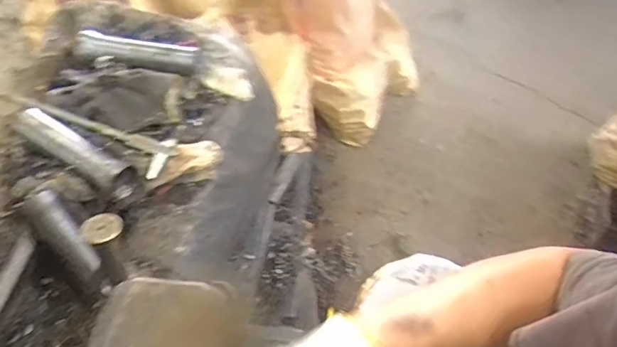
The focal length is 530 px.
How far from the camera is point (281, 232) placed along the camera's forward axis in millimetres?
1114

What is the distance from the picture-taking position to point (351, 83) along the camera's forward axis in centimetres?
212.1

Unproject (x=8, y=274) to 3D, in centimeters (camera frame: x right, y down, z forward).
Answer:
(-38.6, 13.1, 67.7)

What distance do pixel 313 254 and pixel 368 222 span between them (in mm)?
241

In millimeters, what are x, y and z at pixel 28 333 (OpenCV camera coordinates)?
(-376, 215, 705)

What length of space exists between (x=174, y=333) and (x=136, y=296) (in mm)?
64

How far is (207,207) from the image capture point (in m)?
0.776

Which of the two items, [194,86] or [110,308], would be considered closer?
[110,308]

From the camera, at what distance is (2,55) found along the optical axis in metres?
2.250

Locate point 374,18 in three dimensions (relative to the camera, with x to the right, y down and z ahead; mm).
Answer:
(259, -610, 2072)

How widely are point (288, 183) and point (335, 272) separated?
2.066 ft

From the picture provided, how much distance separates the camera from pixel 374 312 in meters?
1.066

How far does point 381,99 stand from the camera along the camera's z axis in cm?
213.9

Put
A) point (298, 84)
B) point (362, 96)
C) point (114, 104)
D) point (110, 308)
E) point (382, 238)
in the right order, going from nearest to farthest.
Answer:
point (110, 308), point (114, 104), point (298, 84), point (382, 238), point (362, 96)

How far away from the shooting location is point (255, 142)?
950 mm

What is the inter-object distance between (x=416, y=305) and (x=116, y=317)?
2.404 feet

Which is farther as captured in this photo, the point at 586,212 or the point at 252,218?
the point at 586,212

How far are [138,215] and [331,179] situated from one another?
1166 millimetres

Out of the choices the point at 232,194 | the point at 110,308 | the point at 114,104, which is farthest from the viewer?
the point at 232,194

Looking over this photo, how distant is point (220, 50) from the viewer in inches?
40.56

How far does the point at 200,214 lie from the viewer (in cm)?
76.2

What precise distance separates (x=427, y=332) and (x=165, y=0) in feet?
5.962

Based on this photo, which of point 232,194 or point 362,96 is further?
point 362,96
